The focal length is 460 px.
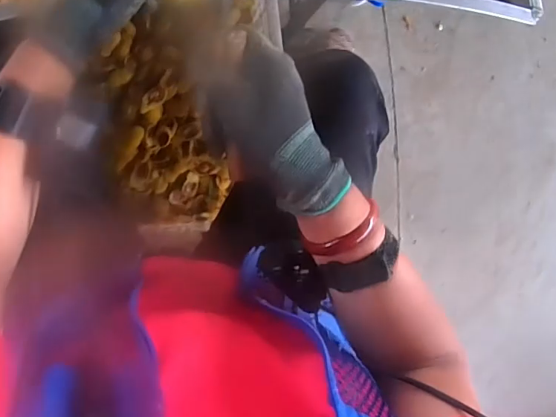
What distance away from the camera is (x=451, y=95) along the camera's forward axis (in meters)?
0.985

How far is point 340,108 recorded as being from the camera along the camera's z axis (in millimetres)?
432

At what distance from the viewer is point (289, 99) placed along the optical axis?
30.7 cm

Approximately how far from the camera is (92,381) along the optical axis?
20.9 cm

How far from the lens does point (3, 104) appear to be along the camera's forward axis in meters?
0.280

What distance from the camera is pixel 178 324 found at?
1.060 feet

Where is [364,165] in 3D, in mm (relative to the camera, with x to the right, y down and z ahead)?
(91, -46, 476)

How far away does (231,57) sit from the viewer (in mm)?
305

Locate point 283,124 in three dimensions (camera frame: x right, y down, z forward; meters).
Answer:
(0.005, -0.057, 0.308)

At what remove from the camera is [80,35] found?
0.291 meters

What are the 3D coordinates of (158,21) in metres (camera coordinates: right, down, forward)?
(-0.182, -0.307, 0.679)

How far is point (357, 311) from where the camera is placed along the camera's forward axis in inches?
14.42
